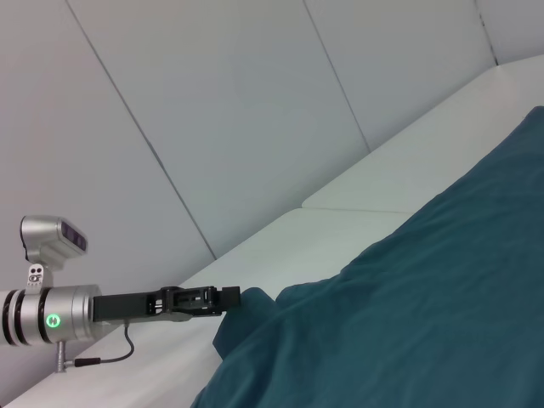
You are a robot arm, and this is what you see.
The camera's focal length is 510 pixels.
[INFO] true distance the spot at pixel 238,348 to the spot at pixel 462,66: 872 mm
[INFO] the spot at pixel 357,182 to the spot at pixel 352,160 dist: 156 mm
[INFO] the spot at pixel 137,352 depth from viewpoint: 696 mm
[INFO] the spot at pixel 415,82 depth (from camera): 1086 mm
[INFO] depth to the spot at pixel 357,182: 890 mm
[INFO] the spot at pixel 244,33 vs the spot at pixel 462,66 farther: the spot at pixel 462,66
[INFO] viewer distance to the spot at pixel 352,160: 1037 mm
